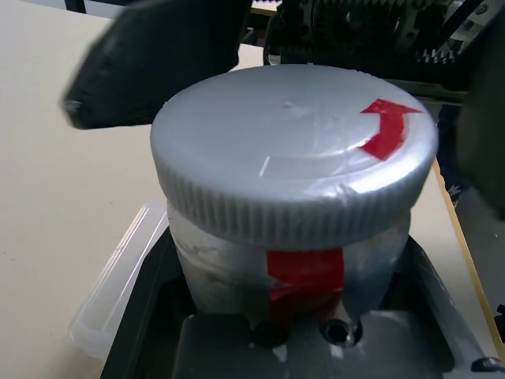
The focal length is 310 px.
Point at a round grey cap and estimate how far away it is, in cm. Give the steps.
Pixel: (289, 155)
Opposite edges: (154, 157), (433, 157)
Apparent size = 433 - 154 = 279 px
Actual size ≈ 5.6 cm
Depth = focal length * actual size / apparent size = 310 * 5.6 / 279 = 6.2 cm
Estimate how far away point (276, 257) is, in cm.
6.1
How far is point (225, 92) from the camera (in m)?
0.079
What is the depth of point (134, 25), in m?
0.081
